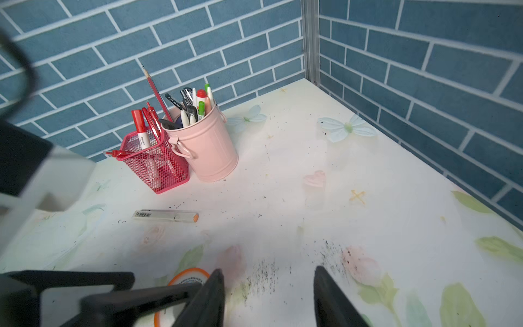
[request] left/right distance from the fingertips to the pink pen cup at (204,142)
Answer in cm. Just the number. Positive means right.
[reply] -10.0
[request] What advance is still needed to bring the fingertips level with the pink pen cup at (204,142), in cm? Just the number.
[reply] 22.4
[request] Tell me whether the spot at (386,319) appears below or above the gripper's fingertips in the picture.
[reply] below
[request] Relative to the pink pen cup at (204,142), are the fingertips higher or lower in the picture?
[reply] lower
